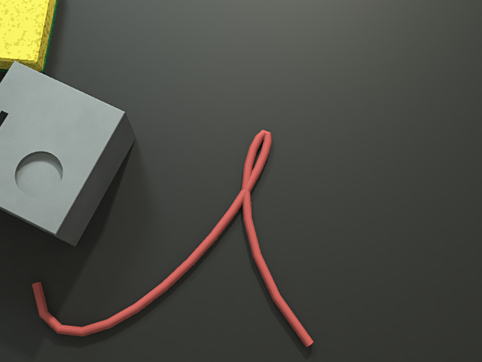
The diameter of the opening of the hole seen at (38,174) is 3.4 centimeters.
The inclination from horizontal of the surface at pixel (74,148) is 0°.
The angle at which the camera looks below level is 75°.
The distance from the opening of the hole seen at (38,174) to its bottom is 0.4 centimeters.
